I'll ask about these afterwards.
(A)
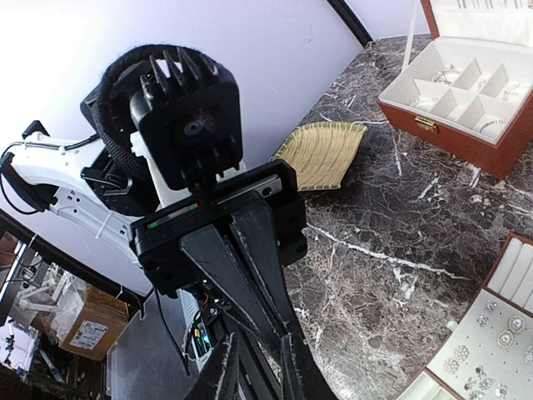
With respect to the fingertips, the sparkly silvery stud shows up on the right side of the frame.
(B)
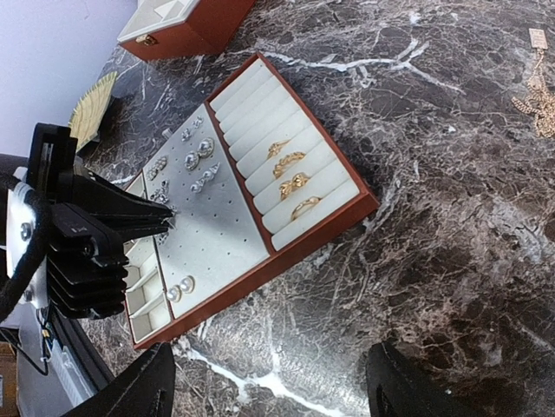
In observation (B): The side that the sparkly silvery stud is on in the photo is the left.
